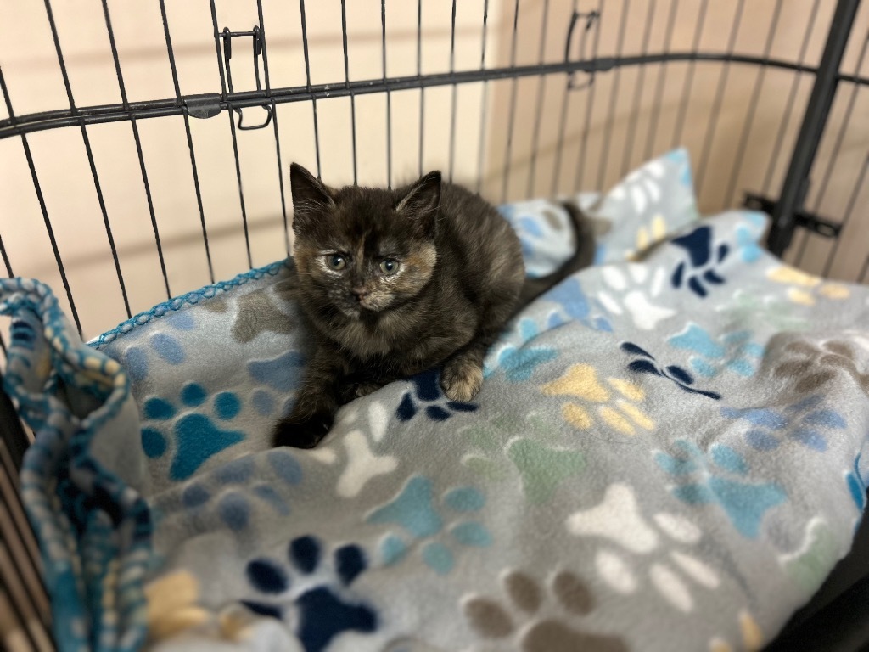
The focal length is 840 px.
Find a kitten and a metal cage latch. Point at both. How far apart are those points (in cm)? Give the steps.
Kitten: pixel (401, 289), depth ≈ 53.8 cm
Metal cage latch: pixel (256, 70), depth ≈ 53.5 cm
Gap across the image ≈ 16.6 cm
Depth gap = 53.8 - 53.5 = 0.3 cm
Straight-line distance = √(gap across the image² + depth gap²) = √(16.6² + 0.3²) = 16.6 cm
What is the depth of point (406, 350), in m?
0.566
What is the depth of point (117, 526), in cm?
42.6
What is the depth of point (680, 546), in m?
0.455
